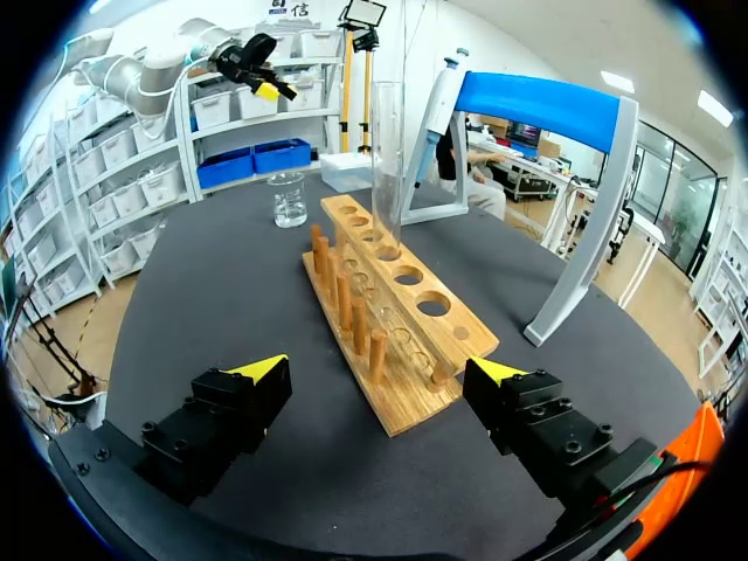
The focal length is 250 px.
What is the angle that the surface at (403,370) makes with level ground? 2 degrees
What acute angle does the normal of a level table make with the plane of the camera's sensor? 40 degrees
